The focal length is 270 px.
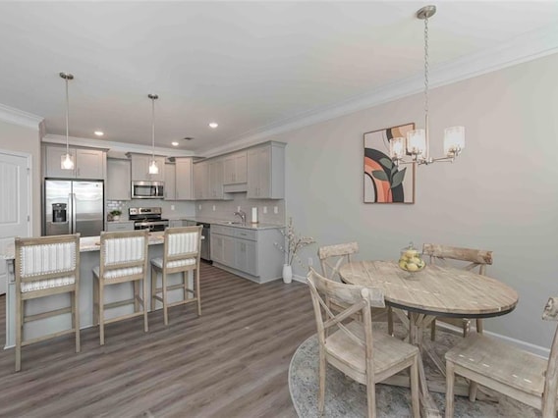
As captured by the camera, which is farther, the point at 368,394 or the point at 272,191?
the point at 272,191

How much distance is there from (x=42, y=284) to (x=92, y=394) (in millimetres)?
1104

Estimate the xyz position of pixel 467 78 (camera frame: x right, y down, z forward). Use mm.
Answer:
(1956, -1363, 2911)

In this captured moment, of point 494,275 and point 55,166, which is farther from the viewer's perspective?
point 55,166

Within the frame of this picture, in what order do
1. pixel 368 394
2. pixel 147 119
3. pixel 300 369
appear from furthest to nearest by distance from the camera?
pixel 147 119
pixel 300 369
pixel 368 394

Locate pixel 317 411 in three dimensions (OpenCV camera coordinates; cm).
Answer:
(25, 136, 181)

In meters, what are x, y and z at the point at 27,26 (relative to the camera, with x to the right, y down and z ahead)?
(-2.08, -1.50, 2.10)

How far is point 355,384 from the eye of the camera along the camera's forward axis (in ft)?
6.97

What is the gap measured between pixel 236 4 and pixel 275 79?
4.20ft

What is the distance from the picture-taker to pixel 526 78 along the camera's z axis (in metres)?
2.60

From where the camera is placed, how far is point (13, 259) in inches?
91.1

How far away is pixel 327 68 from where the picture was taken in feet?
9.68

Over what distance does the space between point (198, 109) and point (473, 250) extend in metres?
3.92

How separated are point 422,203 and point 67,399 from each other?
12.4 ft

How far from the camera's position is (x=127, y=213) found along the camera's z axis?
6.48 metres

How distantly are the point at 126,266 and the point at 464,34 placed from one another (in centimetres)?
390

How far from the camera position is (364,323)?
1513 mm

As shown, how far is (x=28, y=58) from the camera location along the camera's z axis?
2545 millimetres

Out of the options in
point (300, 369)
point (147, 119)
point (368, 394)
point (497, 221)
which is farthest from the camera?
point (147, 119)

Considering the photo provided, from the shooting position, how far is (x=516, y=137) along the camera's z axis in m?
2.65

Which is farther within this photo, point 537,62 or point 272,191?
point 272,191

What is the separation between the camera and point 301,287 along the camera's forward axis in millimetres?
4397

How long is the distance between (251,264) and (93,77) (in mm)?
3430
